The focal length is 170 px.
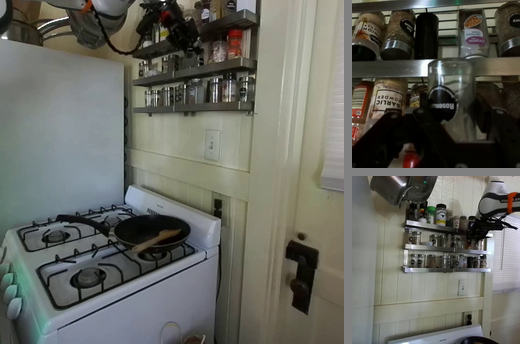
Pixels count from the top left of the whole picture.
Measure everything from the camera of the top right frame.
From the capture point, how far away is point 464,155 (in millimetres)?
79

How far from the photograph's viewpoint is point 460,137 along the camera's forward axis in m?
0.15

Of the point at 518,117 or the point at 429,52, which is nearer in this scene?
the point at 518,117

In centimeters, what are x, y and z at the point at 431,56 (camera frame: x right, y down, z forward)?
(-0.7, -4.0, 25.7)

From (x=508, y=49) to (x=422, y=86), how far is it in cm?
12.0

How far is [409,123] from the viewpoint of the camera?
117 millimetres

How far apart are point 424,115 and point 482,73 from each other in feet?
0.33

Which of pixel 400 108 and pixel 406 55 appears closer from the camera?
pixel 400 108

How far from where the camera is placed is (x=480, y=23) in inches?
10.18

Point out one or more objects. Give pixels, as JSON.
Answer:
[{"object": "clear glass jar", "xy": [460, 93]}]

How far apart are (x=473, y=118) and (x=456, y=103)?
0.02 m

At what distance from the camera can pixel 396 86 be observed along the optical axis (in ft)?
0.67

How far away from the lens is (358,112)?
0.21 metres

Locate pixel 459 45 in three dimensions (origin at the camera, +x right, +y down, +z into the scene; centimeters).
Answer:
(3.3, -5.5, 25.3)

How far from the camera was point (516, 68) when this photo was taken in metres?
0.20

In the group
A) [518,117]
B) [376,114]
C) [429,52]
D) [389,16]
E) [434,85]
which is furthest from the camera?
[389,16]

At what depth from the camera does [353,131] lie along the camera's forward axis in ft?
0.67

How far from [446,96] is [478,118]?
1.30 inches
